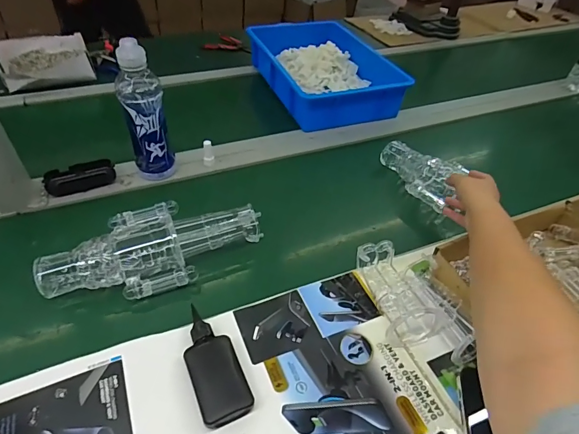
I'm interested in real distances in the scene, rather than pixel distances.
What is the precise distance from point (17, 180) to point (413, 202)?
676 mm

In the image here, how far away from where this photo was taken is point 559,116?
110.1cm

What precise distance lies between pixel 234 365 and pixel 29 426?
0.213 meters

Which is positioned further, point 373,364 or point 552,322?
point 373,364

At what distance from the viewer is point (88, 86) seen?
945mm

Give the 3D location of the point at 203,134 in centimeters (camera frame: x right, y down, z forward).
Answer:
(-22.5, -21.7, 99.9)

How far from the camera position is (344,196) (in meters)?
0.718

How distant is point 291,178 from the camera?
0.718 metres

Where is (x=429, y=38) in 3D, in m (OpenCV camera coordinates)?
(0.489, -0.623, 1.331)

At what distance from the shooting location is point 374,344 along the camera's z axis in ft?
1.585

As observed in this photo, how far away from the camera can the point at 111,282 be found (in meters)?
0.510

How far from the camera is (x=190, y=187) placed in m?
0.690

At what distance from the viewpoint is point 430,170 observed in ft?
2.233

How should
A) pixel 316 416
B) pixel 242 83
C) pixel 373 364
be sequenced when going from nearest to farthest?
1. pixel 316 416
2. pixel 373 364
3. pixel 242 83

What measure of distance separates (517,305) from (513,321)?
1.6cm

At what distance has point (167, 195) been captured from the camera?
2.237 ft

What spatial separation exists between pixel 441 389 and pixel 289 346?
184 mm

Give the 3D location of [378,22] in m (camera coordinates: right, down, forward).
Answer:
(0.317, -0.694, 1.360)

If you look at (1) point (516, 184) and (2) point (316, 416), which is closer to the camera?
(2) point (316, 416)

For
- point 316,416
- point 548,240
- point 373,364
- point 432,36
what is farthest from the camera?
point 432,36

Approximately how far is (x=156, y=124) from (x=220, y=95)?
15.72 inches

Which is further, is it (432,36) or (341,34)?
(432,36)

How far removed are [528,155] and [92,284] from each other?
115.4cm
